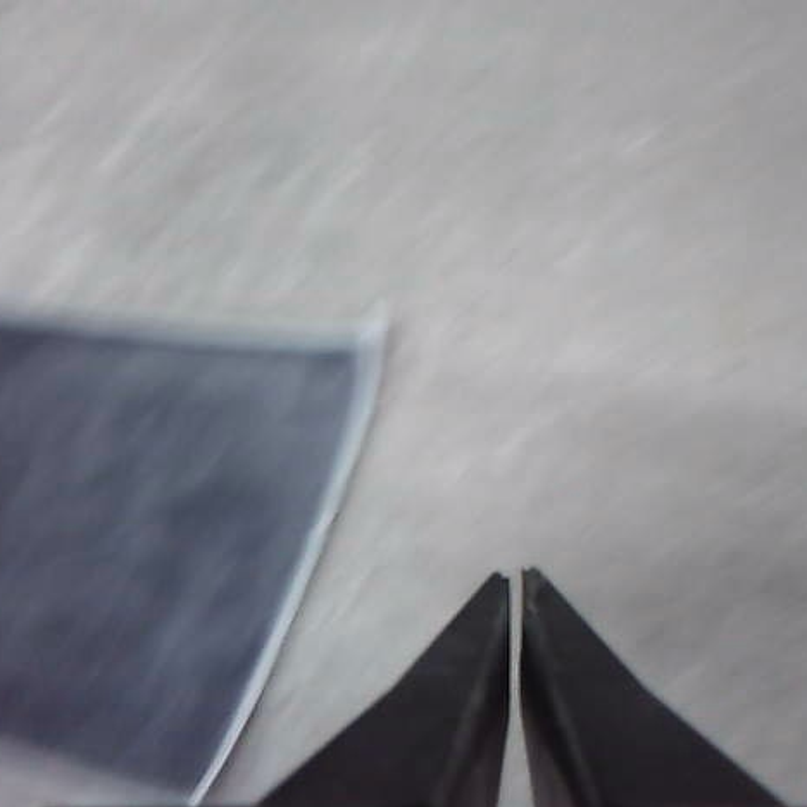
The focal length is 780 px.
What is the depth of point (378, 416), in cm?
38.3
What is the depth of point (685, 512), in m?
0.331
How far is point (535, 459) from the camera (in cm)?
35.7
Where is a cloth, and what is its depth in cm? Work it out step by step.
Location: (138, 519)
Endpoints: (41, 750), (189, 330)
Span in the image = sqrt((189 - 41)**2 + (750 - 330)**2) = 445 px
Real span ~ 21.4 cm
Distance from the camera = focal length * real span / span in the image = 780 * 21.4 / 445 = 37.5 cm
